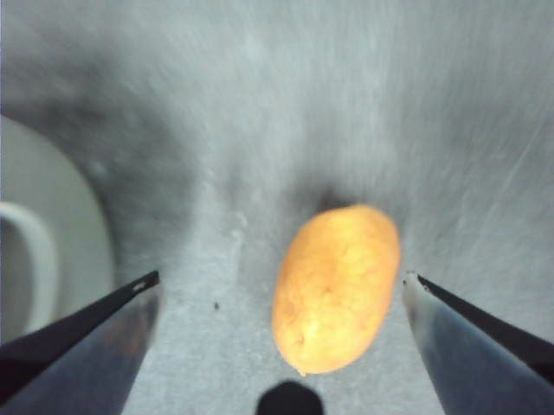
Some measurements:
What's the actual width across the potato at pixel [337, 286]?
The potato at pixel [337, 286]: about 5.8 cm.
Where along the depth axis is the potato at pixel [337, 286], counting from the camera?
I'd estimate 18.3 cm.
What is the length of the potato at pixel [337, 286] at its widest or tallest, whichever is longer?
It measures roughly 8.6 cm.
